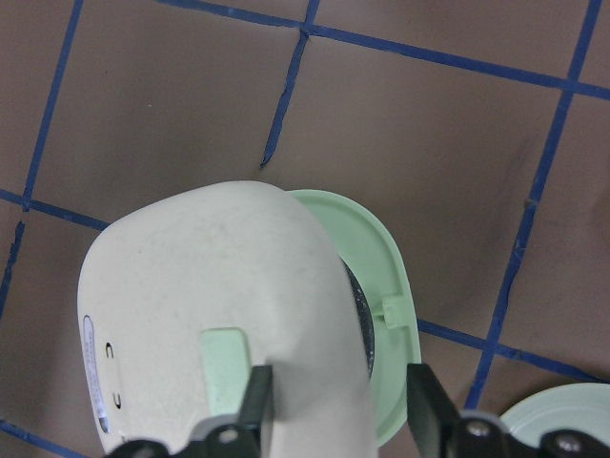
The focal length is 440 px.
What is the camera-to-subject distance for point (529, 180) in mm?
392

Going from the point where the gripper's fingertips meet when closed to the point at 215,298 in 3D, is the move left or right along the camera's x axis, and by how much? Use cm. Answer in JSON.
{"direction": "left", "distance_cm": 4.4}

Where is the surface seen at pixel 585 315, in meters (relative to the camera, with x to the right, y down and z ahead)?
(0.240, 0.078, 0.384)

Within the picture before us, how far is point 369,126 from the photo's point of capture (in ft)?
1.364

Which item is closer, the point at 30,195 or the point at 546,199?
the point at 546,199

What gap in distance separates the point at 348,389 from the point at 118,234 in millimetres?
118

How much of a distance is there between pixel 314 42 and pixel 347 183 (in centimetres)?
14.1

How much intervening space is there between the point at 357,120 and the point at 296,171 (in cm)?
7.5

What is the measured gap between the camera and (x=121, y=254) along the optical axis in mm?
186

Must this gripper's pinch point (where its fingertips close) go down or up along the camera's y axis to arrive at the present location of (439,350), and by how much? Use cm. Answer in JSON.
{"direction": "down", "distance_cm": 5.4}

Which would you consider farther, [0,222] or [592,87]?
[0,222]

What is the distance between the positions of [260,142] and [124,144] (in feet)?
0.475

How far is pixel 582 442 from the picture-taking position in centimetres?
10.2

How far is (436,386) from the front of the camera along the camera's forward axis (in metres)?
0.137

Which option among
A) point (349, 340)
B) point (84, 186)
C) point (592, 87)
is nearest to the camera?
point (349, 340)

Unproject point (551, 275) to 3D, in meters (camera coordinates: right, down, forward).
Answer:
(0.213, 0.043, 0.388)

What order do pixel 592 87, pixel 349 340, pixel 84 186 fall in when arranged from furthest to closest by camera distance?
pixel 84 186
pixel 592 87
pixel 349 340

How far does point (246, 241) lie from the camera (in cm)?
15.2

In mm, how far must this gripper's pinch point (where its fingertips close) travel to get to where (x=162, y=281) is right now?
78

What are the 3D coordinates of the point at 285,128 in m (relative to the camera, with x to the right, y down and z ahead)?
(-0.025, -0.095, 0.429)

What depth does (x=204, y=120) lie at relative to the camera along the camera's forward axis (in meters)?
0.441

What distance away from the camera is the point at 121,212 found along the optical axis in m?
0.454

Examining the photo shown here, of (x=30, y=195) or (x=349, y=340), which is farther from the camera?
(x=30, y=195)

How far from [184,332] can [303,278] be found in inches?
2.05

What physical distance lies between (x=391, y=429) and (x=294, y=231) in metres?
0.149

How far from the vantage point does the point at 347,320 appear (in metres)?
0.153

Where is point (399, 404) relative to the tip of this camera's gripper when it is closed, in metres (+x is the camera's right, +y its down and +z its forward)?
(0.039, 0.039, 0.085)
